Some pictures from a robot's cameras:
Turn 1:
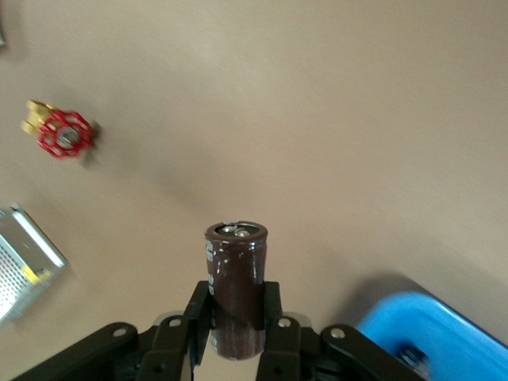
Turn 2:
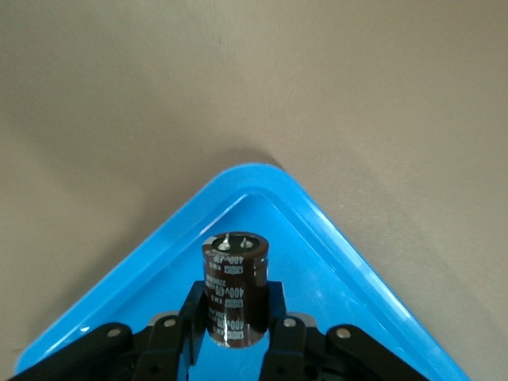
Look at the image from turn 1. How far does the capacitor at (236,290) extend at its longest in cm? 6.6 centimeters.
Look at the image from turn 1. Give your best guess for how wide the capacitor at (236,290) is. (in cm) 2.6 centimeters.
